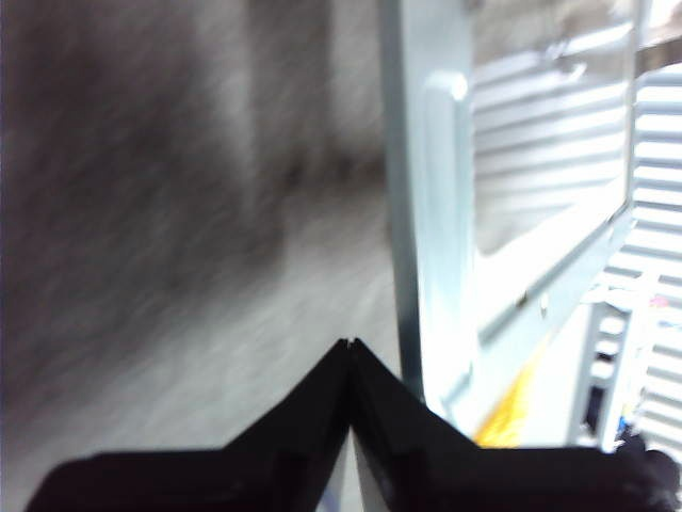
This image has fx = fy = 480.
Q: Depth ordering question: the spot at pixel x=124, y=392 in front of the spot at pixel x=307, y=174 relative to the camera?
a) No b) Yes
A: b
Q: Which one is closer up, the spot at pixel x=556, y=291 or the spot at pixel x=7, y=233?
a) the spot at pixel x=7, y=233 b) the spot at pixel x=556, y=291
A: a
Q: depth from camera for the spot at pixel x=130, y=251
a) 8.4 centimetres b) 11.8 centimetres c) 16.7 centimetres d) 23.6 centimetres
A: b
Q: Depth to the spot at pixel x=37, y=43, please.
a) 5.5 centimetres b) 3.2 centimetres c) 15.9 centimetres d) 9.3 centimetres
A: d
